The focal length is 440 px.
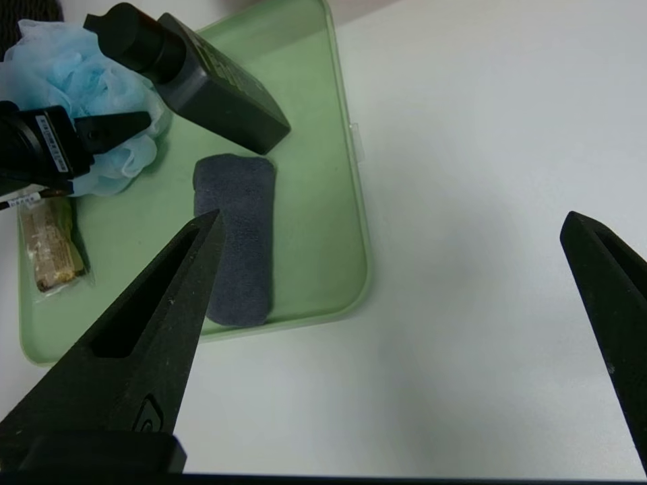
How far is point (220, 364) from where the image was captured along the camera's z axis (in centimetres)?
35.8

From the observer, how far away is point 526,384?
0.26m

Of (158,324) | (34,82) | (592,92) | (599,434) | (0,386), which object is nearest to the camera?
(158,324)

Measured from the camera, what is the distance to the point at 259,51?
1.235 feet

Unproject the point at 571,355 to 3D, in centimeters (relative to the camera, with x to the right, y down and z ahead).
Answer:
(14.6, 6.7, 24.6)

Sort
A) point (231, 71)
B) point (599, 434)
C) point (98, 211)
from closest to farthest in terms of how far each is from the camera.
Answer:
point (599, 434)
point (231, 71)
point (98, 211)

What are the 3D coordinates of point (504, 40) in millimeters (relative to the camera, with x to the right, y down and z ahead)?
(123, -137, 288)

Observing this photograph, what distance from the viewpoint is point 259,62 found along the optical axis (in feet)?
1.23

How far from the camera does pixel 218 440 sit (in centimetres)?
35.0

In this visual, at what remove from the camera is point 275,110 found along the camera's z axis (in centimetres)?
34.0

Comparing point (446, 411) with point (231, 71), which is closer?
point (446, 411)

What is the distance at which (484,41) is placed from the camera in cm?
29.4

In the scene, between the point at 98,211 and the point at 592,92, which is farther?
the point at 98,211

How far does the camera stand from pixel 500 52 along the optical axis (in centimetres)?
28.7

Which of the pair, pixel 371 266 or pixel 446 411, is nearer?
pixel 446 411

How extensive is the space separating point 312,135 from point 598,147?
19.8 cm

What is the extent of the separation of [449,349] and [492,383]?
1.28 inches

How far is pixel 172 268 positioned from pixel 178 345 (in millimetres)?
18

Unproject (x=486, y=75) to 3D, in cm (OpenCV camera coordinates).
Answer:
(11.1, -11.4, 29.0)

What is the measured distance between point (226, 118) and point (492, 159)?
0.590 ft

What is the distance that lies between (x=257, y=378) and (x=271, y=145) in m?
0.18

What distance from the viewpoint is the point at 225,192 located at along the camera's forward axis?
1.027ft

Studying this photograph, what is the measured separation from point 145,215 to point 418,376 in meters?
0.28
